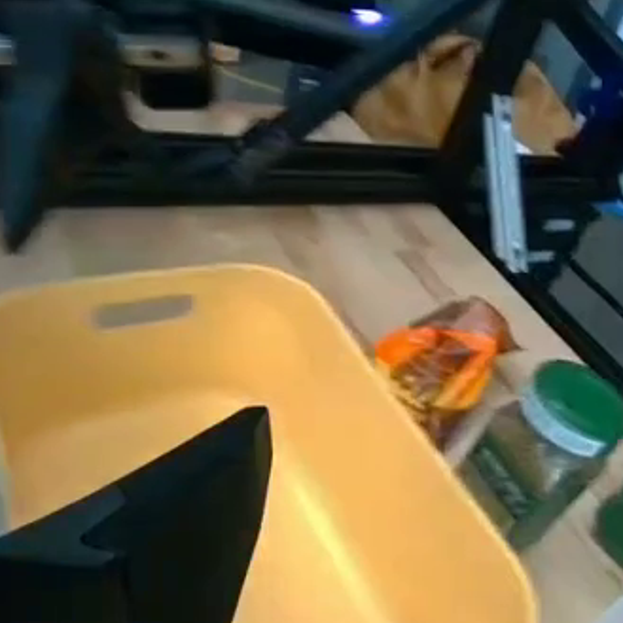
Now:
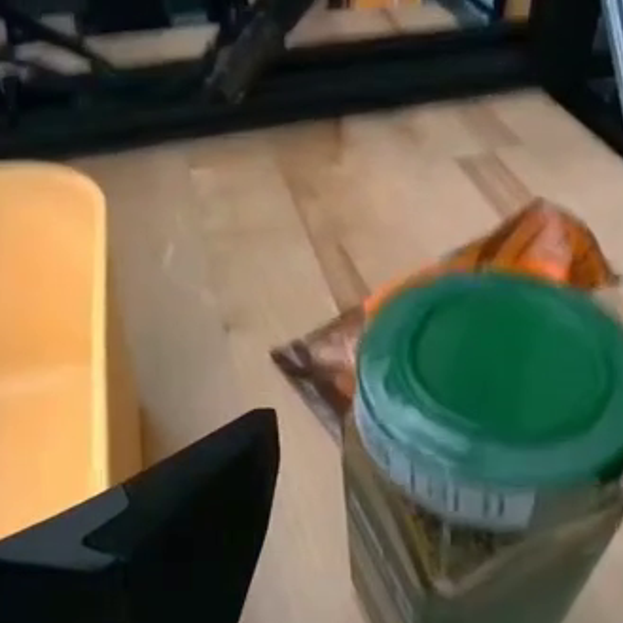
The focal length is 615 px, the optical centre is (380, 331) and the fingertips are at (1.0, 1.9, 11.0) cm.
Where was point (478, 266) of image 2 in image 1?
[442, 333]
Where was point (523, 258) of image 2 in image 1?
[471, 332]
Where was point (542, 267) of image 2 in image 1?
[484, 339]
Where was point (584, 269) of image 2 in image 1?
[501, 341]
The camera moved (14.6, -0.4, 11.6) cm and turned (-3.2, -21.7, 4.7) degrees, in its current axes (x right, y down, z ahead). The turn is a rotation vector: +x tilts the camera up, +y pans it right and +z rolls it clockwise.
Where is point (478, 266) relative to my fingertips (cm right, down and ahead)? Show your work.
Same point in image 1: (442, 333)
Lens distortion: small
With the camera's turn undone = (442, 333) rotated by (3.2, 21.7, -4.7) degrees = (698, 280)
Parallax in x = 698 - 478 = 220 px
Pixels from centre = 698 - 380 = 318 px
Depth = (focal length * move right - pixels from centre * move ahead) / parallax = (615 * 14.6 - 318 * 11.6) / 220 = (8979 - 3688.8) / 220 = 5290.2 / 220 = 24.0 cm
Right of the camera = (x - centre x) * depth / focal length = (478 - 380) * 24.0 / 615 = 3.8 cm
Down from the camera = (y - centre y) * depth / focal length = (266 - 331) * 24.0 / 615 = -2.5 cm
Offset = (right, down, depth) - fingertips = (3.8, -2.5, 24.0) - (1.0, 1.9, 11.0) = (2.8, -4.4, 13.0) cm
Would closing now pinch that exact spot? no
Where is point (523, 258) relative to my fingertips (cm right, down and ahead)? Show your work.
Same point in image 1: (471, 332)
Lens distortion: small
With the camera's turn undone = (471, 332) rotated by (3.2, 21.7, -4.7) degrees = (735, 276)
Parallax in x = 735 - 523 = 212 px
Pixels from centre = 735 - 380 = 355 px
Depth = (focal length * move right - pixels from centre * move ahead) / parallax = (615 * 14.6 - 355 * 11.6) / 212 = (8979 - 4118) / 212 = 4861 / 212 = 22.9 cm
Right of the camera = (x - centre x) * depth / focal length = (523 - 380) * 22.9 / 615 = 5.3 cm
Down from the camera = (y - centre y) * depth / focal length = (258 - 331) * 22.9 / 615 = -2.7 cm
Offset = (right, down, depth) - fingertips = (5.3, -2.7, 22.9) - (1.0, 1.9, 11.0) = (4.3, -4.6, 11.9) cm
Would closing now pinch that exact spot? no
